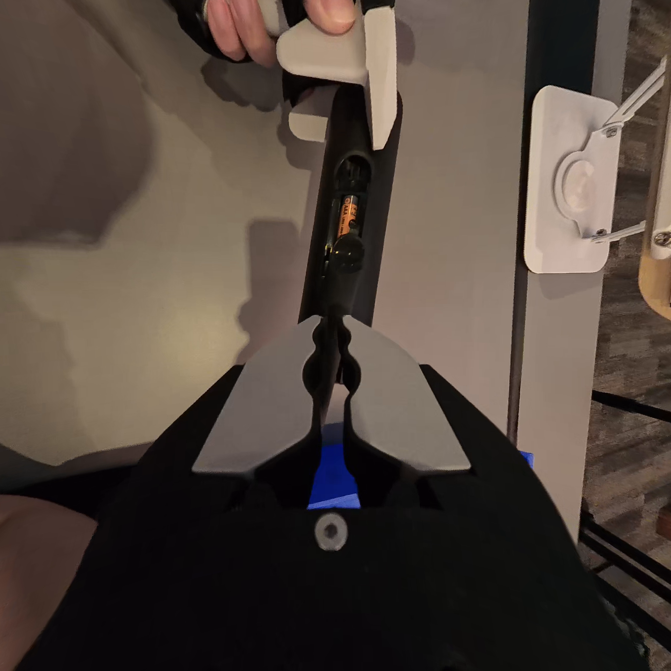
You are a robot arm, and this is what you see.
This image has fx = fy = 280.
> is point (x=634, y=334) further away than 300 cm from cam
No.
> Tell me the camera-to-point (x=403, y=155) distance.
30.3 cm.
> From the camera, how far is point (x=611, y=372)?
163.0 cm.
